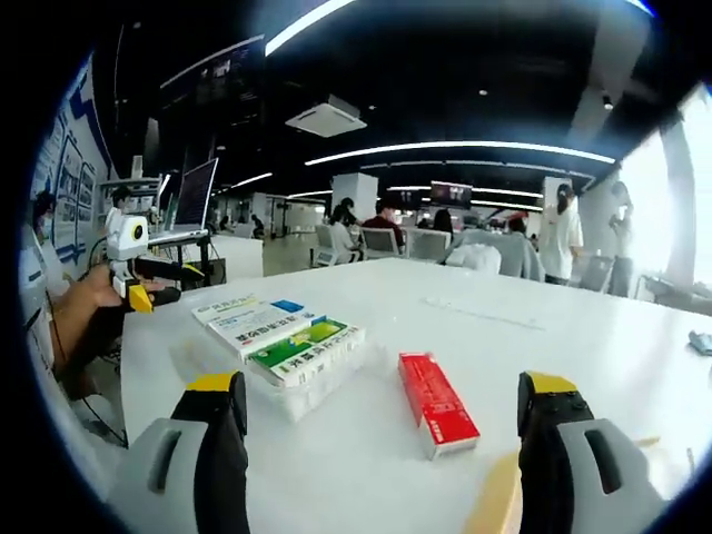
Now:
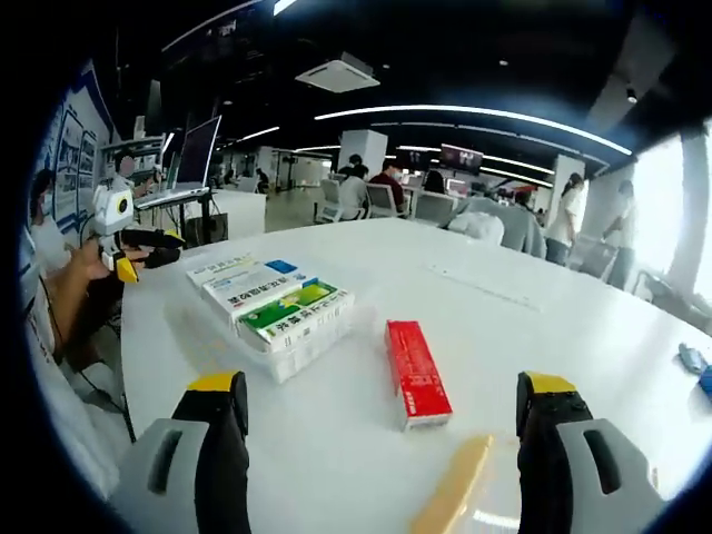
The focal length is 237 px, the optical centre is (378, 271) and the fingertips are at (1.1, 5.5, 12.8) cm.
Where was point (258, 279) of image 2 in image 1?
[265, 318]
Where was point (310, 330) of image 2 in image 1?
[324, 366]
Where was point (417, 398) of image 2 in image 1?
[442, 426]
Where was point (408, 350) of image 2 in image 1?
[426, 380]
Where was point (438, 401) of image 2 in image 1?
[464, 426]
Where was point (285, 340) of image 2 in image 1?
[299, 377]
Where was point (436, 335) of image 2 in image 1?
[449, 365]
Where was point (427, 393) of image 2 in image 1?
[452, 419]
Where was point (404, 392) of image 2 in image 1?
[428, 420]
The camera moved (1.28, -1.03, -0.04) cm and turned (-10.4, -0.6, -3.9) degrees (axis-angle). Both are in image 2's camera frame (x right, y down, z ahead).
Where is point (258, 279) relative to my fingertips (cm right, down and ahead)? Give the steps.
Same point in image 1: (265, 318)
Lens distortion: too large to triangulate
Depth ≈ 25.0 cm
Right of the camera ≈ -14.0 cm
Down from the camera ≈ 1.0 cm
From the fingertips = (right, down, depth) − fingertips = (-14.0, 1.0, 25.0) − (1.1, 5.5, 12.8) = (-15.1, -4.5, 12.2) cm
Between the fingers? no
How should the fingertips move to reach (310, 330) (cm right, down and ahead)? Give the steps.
Same point in image 1: (324, 366)
Lens distortion: too large to triangulate
Depth ≈ 21.2 cm
Right of the camera ≈ -6.4 cm
Down from the camera ≈ 5.7 cm
From the fingertips = (right, down, depth) − fingertips = (-6.4, 5.7, 21.2) − (1.1, 5.5, 12.8) = (-7.5, 0.2, 8.4) cm
Between the fingers? no
